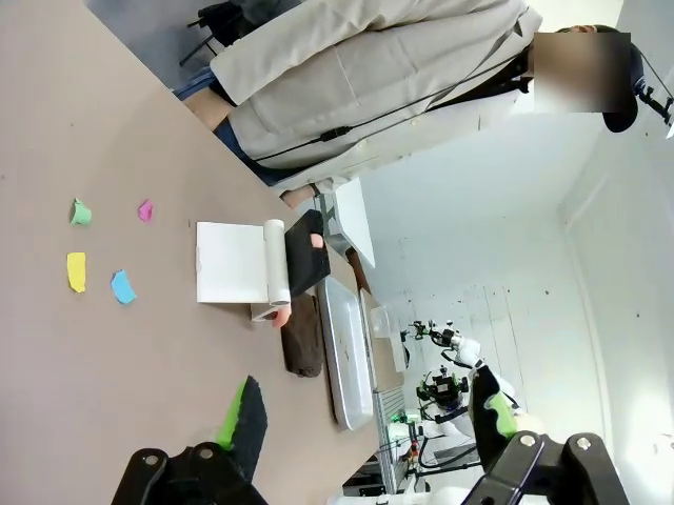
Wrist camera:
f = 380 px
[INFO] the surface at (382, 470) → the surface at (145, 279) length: 207.5 cm
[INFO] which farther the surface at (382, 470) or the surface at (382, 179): the surface at (382, 179)
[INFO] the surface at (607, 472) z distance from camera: 6.1 cm
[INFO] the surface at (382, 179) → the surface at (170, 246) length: 329.1 cm
